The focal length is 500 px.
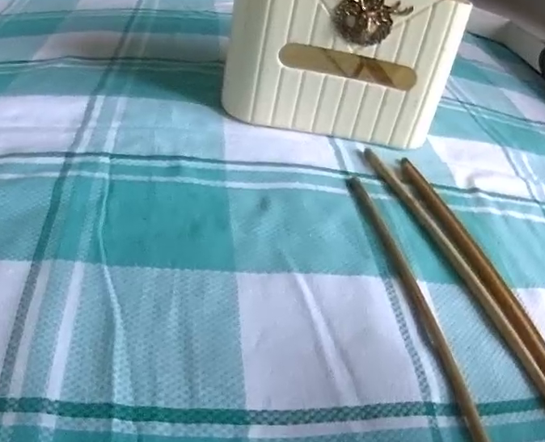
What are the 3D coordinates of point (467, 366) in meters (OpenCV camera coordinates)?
(0.095, 0.066, 0.220)

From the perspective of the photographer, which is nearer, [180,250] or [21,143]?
[180,250]

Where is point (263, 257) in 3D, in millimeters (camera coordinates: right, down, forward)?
(-5, 18, 251)

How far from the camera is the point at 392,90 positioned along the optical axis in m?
0.34

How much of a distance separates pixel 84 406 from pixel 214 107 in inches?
10.16

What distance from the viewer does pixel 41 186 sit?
0.873 feet

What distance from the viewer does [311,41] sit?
0.32m

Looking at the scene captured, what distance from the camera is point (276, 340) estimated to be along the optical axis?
21.1cm

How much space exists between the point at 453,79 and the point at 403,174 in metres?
0.28

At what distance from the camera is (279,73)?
1.102ft

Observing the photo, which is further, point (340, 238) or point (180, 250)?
point (340, 238)

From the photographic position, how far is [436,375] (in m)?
0.21

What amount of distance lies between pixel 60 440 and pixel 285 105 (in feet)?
0.88

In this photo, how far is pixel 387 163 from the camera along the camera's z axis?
35.4 cm

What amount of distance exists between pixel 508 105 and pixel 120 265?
493mm

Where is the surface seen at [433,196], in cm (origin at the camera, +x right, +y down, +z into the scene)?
(10.8, -1.9, 32.3)

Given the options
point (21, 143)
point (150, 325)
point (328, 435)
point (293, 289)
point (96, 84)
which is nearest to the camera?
point (328, 435)

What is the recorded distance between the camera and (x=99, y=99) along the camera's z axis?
356mm

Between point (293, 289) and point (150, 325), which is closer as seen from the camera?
point (150, 325)

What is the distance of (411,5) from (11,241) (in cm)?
28.1

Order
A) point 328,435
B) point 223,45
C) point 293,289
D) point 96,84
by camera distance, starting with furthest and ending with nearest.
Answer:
point 223,45, point 96,84, point 293,289, point 328,435

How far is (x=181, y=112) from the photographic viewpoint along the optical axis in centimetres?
35.6

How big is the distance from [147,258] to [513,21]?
0.83 m
